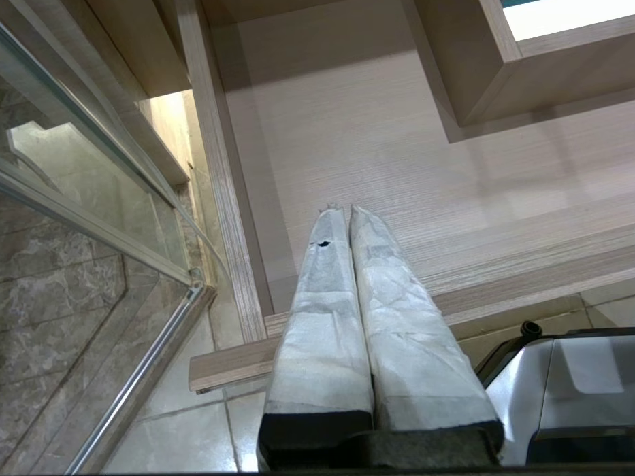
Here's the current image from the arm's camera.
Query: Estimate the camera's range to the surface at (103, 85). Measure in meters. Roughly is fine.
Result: approximately 0.43m
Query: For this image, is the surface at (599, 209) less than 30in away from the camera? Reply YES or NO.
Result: YES
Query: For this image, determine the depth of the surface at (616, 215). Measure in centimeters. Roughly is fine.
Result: approximately 47cm
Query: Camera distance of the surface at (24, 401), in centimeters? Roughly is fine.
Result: approximately 62cm
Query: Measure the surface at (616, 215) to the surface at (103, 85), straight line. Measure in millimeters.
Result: approximately 545mm
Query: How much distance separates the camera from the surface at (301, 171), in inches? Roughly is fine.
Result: approximately 19in
